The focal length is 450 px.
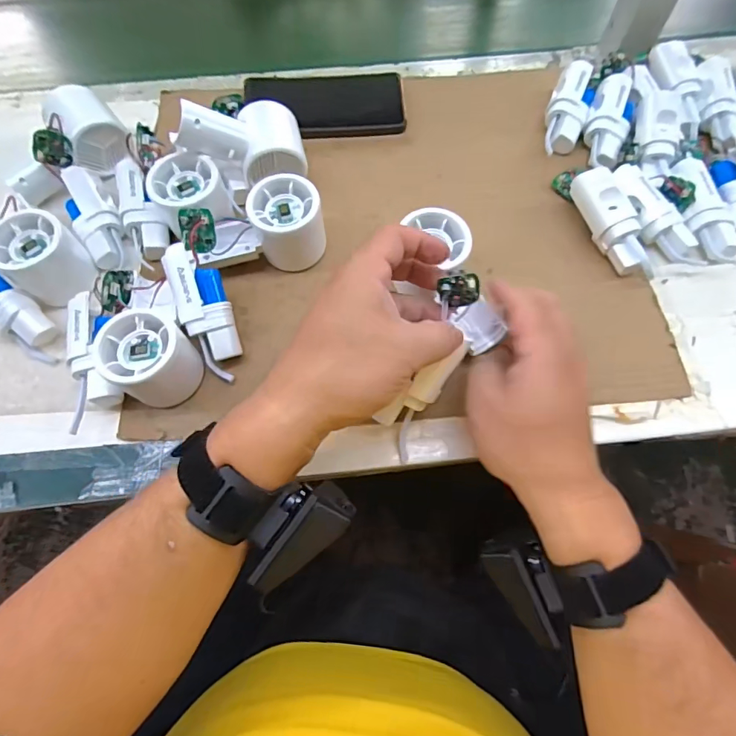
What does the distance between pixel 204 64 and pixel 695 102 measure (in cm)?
82.8

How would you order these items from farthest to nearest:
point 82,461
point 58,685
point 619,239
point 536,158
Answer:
point 536,158
point 619,239
point 82,461
point 58,685

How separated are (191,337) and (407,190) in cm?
23.9

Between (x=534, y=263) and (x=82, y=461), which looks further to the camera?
(x=534, y=263)

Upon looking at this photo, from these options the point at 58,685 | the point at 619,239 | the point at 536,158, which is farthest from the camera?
the point at 536,158

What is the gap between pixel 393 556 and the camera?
406 mm

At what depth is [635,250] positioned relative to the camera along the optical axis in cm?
37.3

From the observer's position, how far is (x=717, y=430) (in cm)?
33.9

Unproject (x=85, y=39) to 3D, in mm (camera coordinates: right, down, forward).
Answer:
(-501, -581, 796)

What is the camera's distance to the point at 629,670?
0.778ft

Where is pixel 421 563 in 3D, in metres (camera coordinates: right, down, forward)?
(0.048, 0.176, 0.407)

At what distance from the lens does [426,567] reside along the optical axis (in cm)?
40.6

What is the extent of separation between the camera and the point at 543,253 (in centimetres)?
40.5

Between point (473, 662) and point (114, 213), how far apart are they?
0.497m

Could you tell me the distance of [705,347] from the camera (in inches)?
14.34

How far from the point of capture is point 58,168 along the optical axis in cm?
39.8

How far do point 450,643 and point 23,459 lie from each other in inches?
14.78

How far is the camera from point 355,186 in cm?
42.2

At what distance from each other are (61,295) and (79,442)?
129mm

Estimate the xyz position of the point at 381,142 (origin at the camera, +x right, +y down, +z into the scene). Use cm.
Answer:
(1.3, -22.4, 44.6)

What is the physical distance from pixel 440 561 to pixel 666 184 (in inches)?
15.36

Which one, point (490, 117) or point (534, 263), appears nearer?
point (534, 263)

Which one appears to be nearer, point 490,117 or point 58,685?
point 58,685
